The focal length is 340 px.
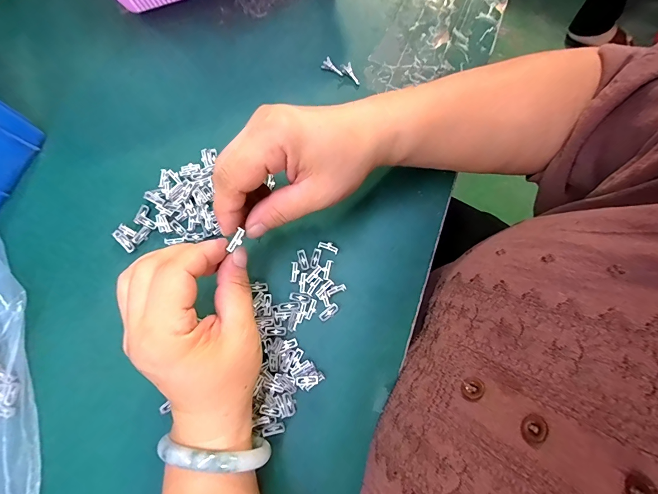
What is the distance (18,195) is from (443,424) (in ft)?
1.25

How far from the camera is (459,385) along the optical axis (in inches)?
8.12

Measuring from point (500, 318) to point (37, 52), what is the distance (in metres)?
0.47

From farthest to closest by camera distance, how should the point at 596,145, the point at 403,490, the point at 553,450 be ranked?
1. the point at 596,145
2. the point at 403,490
3. the point at 553,450

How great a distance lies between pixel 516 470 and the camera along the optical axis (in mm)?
167

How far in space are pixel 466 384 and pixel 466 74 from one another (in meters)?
0.21

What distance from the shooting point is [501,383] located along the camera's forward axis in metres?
0.20

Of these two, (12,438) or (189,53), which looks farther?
(189,53)

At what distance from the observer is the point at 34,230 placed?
0.946ft

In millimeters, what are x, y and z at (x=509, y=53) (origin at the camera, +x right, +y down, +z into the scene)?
(586, -626, 1103)

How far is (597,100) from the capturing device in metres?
0.23

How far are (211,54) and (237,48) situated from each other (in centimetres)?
2.4

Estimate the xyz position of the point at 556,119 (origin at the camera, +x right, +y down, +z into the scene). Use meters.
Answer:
(0.163, -0.091, 0.243)

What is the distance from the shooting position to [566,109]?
24.2 centimetres

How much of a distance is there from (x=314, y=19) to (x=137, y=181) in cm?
22.1

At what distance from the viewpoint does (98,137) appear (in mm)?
308

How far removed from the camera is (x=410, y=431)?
8.38 inches

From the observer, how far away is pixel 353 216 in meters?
0.29

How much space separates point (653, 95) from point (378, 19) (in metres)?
0.23

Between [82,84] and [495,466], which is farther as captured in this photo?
[82,84]

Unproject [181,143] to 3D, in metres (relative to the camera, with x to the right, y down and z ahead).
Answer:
(-0.131, -0.092, 0.302)

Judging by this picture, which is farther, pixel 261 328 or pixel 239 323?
pixel 261 328

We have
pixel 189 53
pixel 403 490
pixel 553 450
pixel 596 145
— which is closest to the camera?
pixel 553 450
